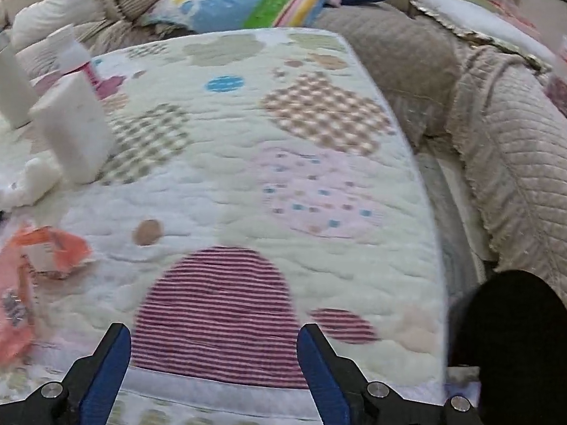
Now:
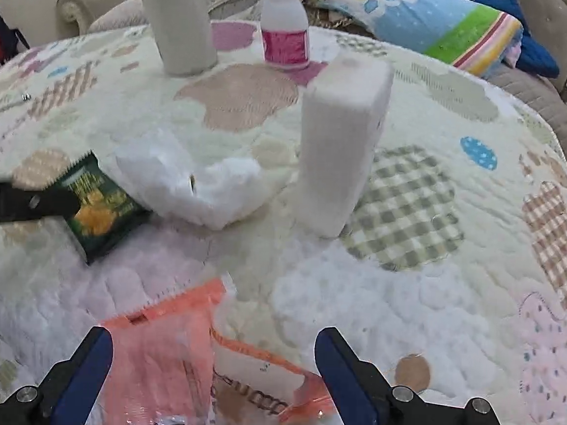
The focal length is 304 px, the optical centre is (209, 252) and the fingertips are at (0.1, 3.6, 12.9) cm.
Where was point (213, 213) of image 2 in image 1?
[25, 194]
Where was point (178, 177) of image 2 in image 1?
[8, 184]
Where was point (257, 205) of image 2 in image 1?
[52, 182]
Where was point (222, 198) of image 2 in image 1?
[24, 183]
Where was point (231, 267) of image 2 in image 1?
[42, 220]
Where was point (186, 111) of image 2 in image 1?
[21, 148]
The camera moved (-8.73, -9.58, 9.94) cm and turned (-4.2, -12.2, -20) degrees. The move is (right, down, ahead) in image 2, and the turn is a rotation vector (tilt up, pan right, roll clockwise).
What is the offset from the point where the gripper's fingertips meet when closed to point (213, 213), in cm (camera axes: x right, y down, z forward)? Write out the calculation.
Same point in image 1: (25, 194)
Lens distortion: too large to triangulate
Estimated depth ≈ 15.9 cm
Right of the camera = (x - centre x) * depth / focal length = (213 - 209) * 15.9 / 304 = 0.2 cm
Down from the camera = (y - centre y) * depth / focal length = (213 - 252) * 15.9 / 304 = -2.0 cm
Offset = (right, down, depth) - fingertips = (0.2, -2.0, 15.9) - (0.1, 3.6, 12.9) = (0.1, -5.6, 3.0) cm
Between the fingers? no
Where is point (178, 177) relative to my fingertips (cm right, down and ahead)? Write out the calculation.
Same point in image 1: (8, 184)
Lens distortion: too large to triangulate
Estimated depth ≈ 16.5 cm
Right of the camera = (x - centre x) * depth / focal length = (178 - 209) * 16.5 / 304 = -1.7 cm
Down from the camera = (y - centre y) * depth / focal length = (177 - 252) * 16.5 / 304 = -4.1 cm
Offset = (right, down, depth) - fingertips = (-1.7, -4.1, 16.5) - (0.1, 3.6, 12.9) = (-1.8, -7.7, 3.6) cm
Between the fingers? no
